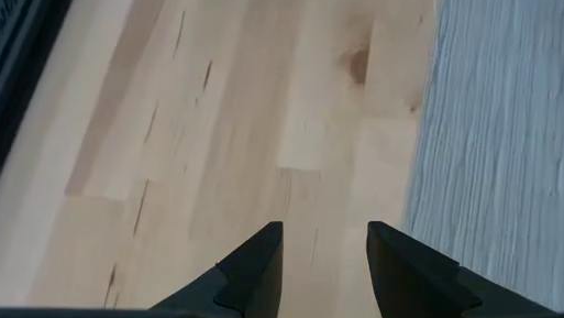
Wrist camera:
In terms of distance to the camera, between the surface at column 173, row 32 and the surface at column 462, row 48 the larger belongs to the surface at column 173, row 32.
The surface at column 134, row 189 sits 22 cm from the camera.
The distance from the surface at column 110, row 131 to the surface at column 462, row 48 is 23 cm.
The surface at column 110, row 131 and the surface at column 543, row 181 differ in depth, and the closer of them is the surface at column 543, row 181.
